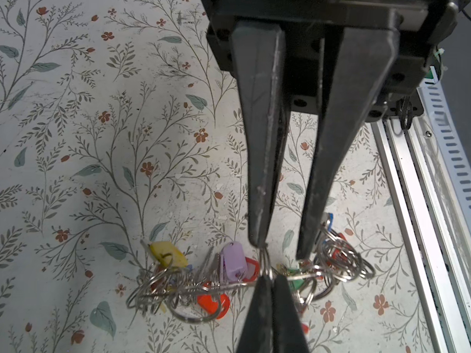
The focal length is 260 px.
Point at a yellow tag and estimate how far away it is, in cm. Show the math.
Position in the image: (166, 253)
Edges: (155, 242), (180, 267)
Size in pixels = √((180 − 155)² + (267 − 242)²) = 35 px
Actual size ≈ 3.9 cm
Distance = focal length × actual size ÷ size in pixels = 260 × 3.9 ÷ 35 = 29.0 cm
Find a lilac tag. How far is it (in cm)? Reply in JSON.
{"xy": [232, 253], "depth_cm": 29.9}
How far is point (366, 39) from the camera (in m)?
0.092
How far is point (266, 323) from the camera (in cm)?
7.1
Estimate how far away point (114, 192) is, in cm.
30.8
